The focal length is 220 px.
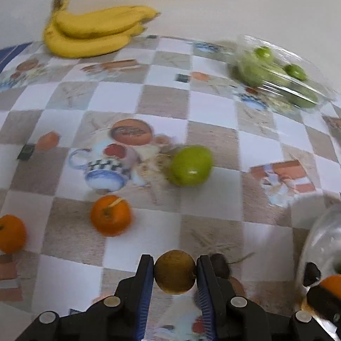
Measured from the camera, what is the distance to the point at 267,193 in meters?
0.23

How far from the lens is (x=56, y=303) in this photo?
14.9 centimetres

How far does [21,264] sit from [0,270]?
29 mm

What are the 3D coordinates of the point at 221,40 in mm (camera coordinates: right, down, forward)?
(108, -288, 400)

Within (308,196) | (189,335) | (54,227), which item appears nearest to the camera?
(189,335)

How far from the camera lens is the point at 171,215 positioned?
0.21 meters

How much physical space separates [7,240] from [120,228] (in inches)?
4.38

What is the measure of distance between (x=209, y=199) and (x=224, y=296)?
150mm

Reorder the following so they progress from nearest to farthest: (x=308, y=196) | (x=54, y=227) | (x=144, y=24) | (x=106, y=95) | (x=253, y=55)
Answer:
(x=54, y=227), (x=308, y=196), (x=106, y=95), (x=253, y=55), (x=144, y=24)

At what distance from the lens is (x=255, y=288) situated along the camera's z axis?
0.18 meters

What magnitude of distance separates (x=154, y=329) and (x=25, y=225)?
0.16 m

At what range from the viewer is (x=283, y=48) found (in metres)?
0.35

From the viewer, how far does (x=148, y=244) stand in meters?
0.19

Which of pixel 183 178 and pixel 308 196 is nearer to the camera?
pixel 183 178

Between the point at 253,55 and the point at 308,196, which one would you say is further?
the point at 253,55

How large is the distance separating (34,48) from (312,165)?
0.58m

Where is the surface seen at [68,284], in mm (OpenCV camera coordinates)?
(-95, 100, 160)

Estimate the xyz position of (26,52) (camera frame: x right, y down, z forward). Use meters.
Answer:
(-0.317, -0.280, 0.351)

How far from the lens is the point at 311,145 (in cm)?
28.9

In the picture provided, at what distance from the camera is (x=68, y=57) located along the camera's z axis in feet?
1.08

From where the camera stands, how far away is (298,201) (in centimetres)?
23.4

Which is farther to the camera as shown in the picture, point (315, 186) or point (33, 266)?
point (315, 186)

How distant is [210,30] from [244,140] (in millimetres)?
285
